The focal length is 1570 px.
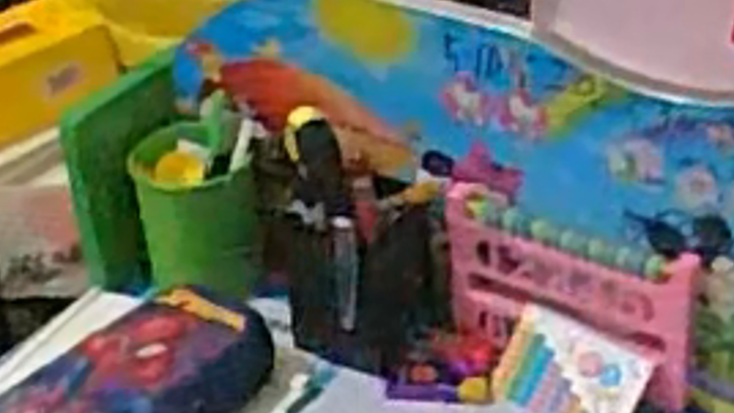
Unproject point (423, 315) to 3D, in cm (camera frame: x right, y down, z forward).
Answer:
(3.6, 7.1, 101.6)

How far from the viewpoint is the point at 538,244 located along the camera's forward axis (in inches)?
37.80

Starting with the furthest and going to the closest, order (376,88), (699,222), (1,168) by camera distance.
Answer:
(1,168) → (376,88) → (699,222)

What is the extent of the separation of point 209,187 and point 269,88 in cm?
7.6

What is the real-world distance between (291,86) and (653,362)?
0.291m

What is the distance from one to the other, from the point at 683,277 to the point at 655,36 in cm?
31.1

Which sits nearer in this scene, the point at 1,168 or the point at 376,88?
the point at 376,88

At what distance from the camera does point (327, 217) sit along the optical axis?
979mm

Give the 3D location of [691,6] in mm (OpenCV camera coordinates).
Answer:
(244, -151, 1177)

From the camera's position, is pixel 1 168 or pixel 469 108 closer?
pixel 469 108

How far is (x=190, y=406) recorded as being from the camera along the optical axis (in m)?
0.939

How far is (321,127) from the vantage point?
100.2cm

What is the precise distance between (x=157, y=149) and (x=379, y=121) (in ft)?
0.585

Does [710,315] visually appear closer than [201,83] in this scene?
Yes

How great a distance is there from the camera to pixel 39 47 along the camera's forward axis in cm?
127.0

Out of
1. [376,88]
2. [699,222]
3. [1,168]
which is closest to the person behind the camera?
[699,222]

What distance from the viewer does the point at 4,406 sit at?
3.054ft

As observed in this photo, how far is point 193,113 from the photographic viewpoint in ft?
3.517

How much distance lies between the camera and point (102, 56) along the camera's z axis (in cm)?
128.9

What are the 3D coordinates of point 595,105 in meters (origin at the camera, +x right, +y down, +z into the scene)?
(0.131, -0.058, 0.894)

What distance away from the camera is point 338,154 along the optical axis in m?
1.004

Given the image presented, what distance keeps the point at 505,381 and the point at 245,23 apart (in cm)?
28.5

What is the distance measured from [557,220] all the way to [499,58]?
0.109m
